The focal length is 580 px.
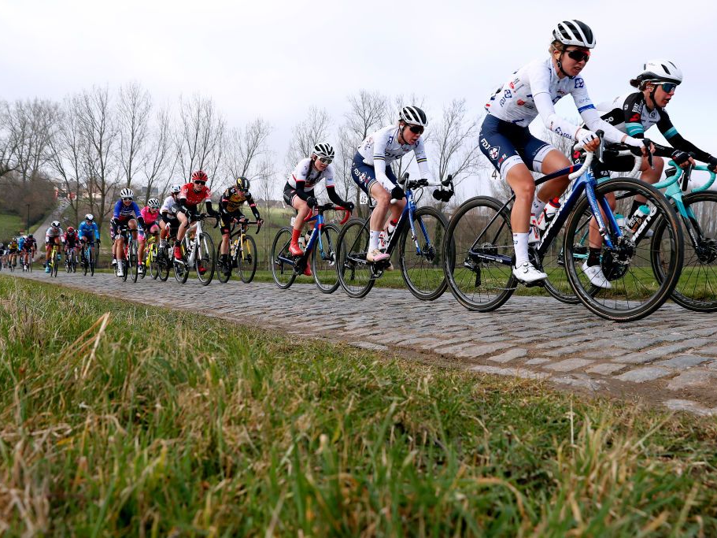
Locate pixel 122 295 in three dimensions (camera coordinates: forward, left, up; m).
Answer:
(10.00, 4.03, -0.46)

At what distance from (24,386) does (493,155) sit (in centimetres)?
451

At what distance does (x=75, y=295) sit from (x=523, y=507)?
5.27 meters

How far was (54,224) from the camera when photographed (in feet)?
81.4

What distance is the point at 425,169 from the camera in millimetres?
7106

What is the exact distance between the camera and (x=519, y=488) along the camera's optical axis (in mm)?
1303

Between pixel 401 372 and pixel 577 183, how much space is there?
10.1 ft

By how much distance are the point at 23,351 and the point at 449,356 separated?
2.26 m

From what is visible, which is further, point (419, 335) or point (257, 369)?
point (419, 335)

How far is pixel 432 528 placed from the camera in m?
1.05

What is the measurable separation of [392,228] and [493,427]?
5637 mm

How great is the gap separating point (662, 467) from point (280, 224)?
3624cm

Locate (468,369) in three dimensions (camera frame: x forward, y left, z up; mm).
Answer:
(3126, -599, -543)

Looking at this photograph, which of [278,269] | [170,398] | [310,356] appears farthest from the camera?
[278,269]

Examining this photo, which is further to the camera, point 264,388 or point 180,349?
point 180,349

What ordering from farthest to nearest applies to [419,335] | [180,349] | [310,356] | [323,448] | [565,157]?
[565,157] > [419,335] > [310,356] > [180,349] > [323,448]

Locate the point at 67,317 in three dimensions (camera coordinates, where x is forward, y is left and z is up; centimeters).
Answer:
(331, 164, -28)

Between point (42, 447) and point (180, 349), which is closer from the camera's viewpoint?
point (42, 447)

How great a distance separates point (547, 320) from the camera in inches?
196

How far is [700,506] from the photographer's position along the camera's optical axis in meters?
1.28

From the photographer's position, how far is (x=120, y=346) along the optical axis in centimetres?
216

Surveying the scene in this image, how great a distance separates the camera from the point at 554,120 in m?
4.70

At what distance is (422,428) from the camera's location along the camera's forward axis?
170 cm
